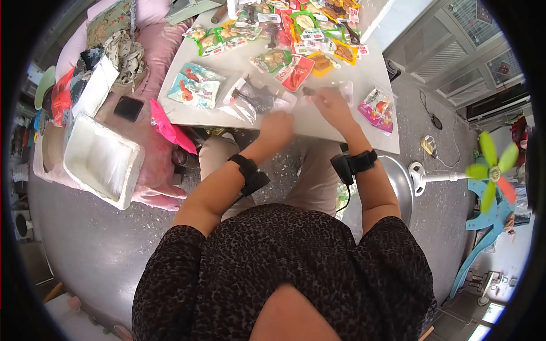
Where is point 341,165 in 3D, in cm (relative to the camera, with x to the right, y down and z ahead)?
(14.7, -1.2, 36.1)

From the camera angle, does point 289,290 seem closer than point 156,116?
Yes

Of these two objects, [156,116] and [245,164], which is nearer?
[245,164]

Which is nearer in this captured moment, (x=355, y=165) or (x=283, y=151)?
(x=355, y=165)

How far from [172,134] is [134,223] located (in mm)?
792

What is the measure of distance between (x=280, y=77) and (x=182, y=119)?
0.303m

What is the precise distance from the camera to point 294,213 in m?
0.289

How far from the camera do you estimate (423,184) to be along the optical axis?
0.983 m

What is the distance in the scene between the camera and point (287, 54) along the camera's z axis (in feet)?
1.467

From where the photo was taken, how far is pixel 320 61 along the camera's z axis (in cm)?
46.1

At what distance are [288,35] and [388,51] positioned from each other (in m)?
0.920

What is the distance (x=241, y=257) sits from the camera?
0.193m

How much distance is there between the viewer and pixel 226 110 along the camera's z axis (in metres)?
0.416

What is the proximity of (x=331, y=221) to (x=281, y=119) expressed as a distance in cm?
25.0

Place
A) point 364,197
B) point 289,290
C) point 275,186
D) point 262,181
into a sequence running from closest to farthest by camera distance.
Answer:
point 289,290
point 364,197
point 262,181
point 275,186

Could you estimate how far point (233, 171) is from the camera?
34.3 centimetres

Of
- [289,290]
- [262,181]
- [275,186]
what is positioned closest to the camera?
[289,290]

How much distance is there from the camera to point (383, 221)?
247mm

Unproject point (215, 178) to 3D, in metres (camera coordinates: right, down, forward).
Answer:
(-0.115, 0.014, 0.329)

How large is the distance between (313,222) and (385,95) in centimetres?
50.2

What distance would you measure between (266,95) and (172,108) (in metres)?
0.273

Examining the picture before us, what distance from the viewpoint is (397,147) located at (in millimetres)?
483

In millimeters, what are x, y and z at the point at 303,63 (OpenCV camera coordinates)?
(89, -322, 448)
